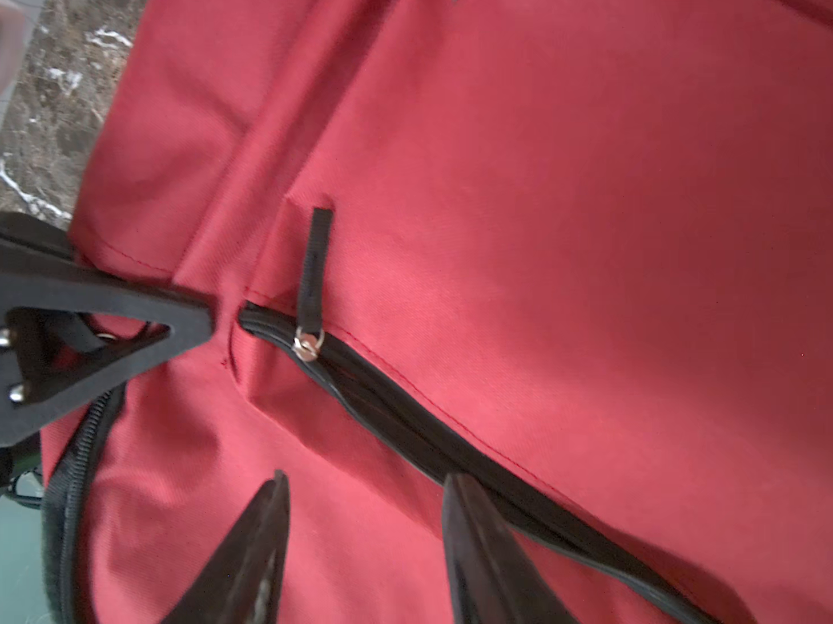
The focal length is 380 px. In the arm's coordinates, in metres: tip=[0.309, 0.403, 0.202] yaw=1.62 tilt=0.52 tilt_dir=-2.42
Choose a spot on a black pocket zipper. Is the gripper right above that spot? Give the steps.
Black pocket zipper: pixel (413, 431)
Going straight down, the gripper lands at: (414, 416)
Offset right in the image ≈ 0.000 m
Offset up in the image ≈ -0.005 m
Image right, in the arm's axes = (cos(yaw), sin(yaw)) = (cos(1.62), sin(1.62)) = (-0.049, 0.999)
Image up, in the arm's axes = (-sin(yaw), cos(yaw)) = (-0.999, -0.049)
Move = offset right · image right + offset up · image up = 0.000 · (-0.049, 0.999) + (-0.005) · (-0.999, -0.049) = (0.005, 0.000) m
Target = tip + move = (0.309, 0.403) + (0.005, 0.000) = (0.314, 0.403) m
Length of the move = √(0.005² + 0.000²) = 0.005 m
Lined up (within 0.02 m)? 0.005 < 0.02, so yes
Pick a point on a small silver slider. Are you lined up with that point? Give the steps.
Small silver slider: pixel (307, 348)
Going straight down, the gripper lands at: (414, 416)
Offset right in the image ≈ -0.037 m
Offset up in the image ≈ 0.024 m
Image right, in the arm's axes = (cos(yaw), sin(yaw)) = (cos(1.62), sin(1.62)) = (-0.049, 0.999)
Image up, in the arm's axes = (-sin(yaw), cos(yaw)) = (-0.999, -0.049)
Move = offset right · image right + offset up · image up = -0.037 · (-0.049, 0.999) + 0.024 · (-0.999, -0.049) = (-0.022, -0.038) m
Target = tip + move = (0.309, 0.403) + (-0.022, -0.038) = (0.287, 0.365) m
Length of the move = √((-0.022)² + (-0.038)²) = 0.044 m
Lined up (within 0.02 m)? 0.044 ≥ 0.02, so no
